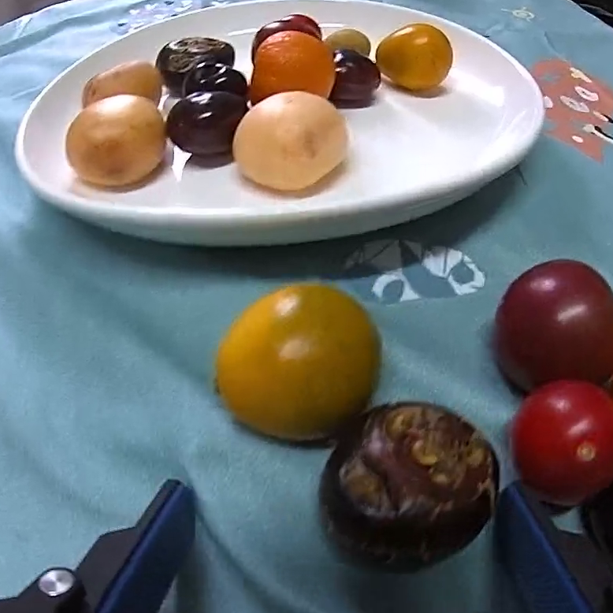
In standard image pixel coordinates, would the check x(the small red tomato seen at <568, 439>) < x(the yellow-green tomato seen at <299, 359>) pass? No.
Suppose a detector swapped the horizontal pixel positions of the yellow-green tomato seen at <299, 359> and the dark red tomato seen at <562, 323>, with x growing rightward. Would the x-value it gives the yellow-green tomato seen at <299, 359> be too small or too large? Too large.
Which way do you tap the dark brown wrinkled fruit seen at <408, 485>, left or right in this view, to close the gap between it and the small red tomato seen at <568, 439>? Right.
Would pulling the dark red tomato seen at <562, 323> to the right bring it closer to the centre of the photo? No.
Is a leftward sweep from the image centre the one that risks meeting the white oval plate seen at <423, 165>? No.
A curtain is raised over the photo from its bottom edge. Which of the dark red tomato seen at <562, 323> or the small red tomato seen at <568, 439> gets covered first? The small red tomato.
